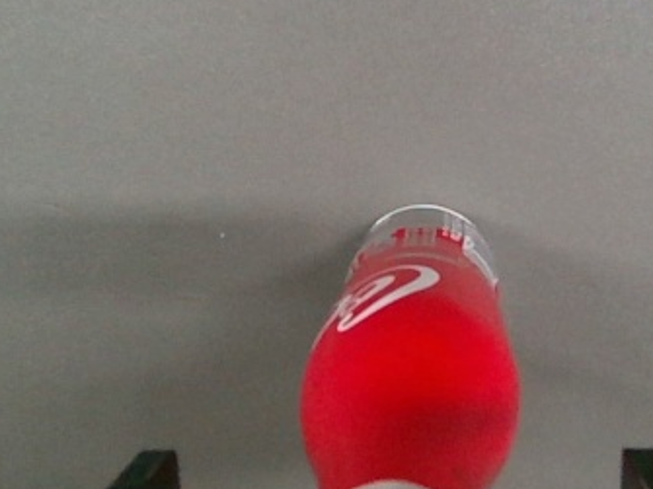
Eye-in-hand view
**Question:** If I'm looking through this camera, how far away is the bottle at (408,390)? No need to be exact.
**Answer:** 16 centimetres.

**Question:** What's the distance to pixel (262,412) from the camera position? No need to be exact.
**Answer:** 30 centimetres.

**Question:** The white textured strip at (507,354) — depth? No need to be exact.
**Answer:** No white textured strip in this image.

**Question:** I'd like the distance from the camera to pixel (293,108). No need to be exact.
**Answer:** 28 centimetres.

